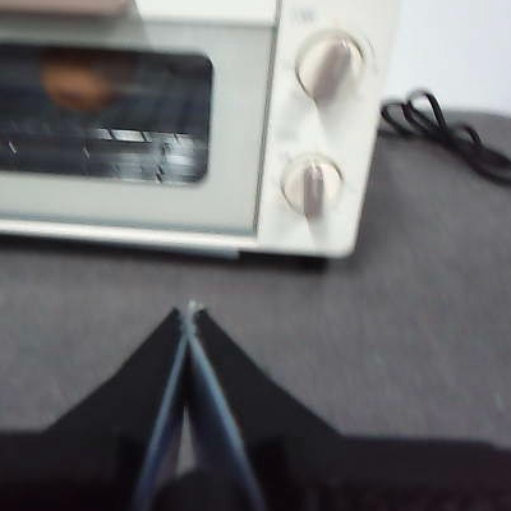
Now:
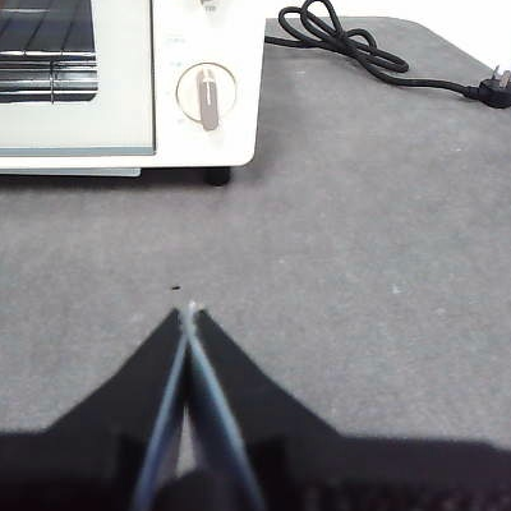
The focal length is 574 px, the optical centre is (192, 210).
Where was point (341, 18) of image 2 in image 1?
[445, 113]
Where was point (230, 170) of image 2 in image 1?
[328, 260]
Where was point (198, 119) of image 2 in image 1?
[301, 209]
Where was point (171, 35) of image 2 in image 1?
[281, 128]
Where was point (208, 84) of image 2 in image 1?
[315, 179]
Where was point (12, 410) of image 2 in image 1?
hidden
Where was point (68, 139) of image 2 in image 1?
[173, 217]
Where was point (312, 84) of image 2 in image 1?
[411, 177]
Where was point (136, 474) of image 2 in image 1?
on the gripper
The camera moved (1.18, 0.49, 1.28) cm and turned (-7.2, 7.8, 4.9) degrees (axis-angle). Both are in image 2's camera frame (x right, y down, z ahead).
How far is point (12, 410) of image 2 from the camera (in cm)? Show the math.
In image 1: hidden, so can't triangulate
Depth by eye ~ 24.7 cm
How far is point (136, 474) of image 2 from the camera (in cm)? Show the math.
In image 1: it moves with the camera, so can't triangulate
Depth by eye ~ 6.9 cm
